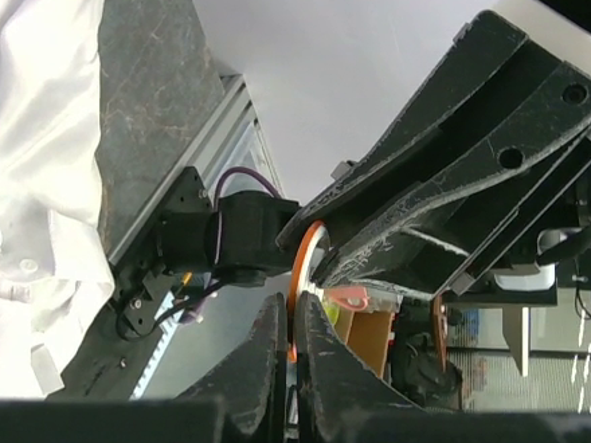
How far off is the spot at (x=370, y=183) from whoever took this picture?
Answer: approximately 17.9 centimetres
Next: the spot at (x=78, y=36) or the spot at (x=285, y=108), which is closer to the camera?
Answer: the spot at (x=78, y=36)
Which is farther away in this picture, the spot at (x=164, y=67) or the spot at (x=572, y=224)?
Answer: the spot at (x=164, y=67)
What's farther from the viewpoint: the spot at (x=537, y=380) or the spot at (x=250, y=304)?
Answer: the spot at (x=537, y=380)
